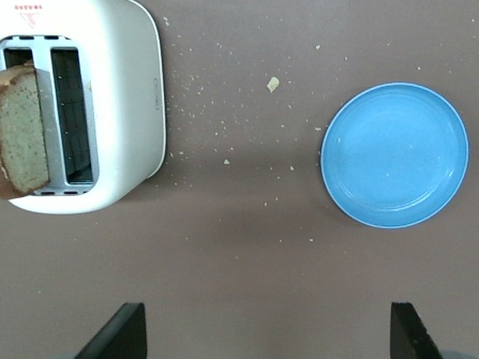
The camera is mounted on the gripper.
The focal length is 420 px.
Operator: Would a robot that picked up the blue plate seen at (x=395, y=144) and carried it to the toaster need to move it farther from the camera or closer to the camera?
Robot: closer
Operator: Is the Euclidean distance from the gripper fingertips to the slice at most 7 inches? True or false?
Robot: false
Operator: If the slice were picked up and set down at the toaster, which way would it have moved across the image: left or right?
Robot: right
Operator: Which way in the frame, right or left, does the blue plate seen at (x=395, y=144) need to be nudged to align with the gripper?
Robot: left
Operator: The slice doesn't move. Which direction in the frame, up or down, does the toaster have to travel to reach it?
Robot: down
